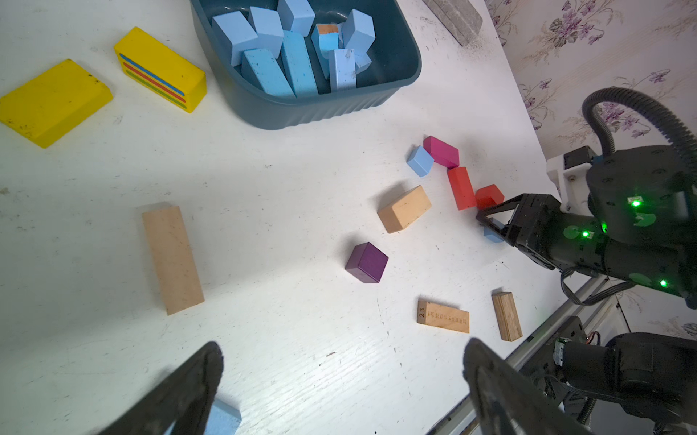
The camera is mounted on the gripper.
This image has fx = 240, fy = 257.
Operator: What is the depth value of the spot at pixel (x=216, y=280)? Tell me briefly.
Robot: Maybe 20.8cm.
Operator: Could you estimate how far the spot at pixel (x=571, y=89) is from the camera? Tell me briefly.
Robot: Close to 56.9cm.
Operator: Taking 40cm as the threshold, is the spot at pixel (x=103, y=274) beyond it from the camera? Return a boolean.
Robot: false
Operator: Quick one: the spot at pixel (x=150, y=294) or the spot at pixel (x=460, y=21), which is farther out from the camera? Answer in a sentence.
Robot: The farther one is the spot at pixel (x=460, y=21).
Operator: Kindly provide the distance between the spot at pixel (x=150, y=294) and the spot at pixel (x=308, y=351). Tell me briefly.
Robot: Roughly 13.8cm.
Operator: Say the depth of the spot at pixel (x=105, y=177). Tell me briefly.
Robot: Maybe 19.0cm.
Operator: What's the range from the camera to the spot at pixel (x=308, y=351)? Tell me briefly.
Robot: About 22.9cm from the camera.
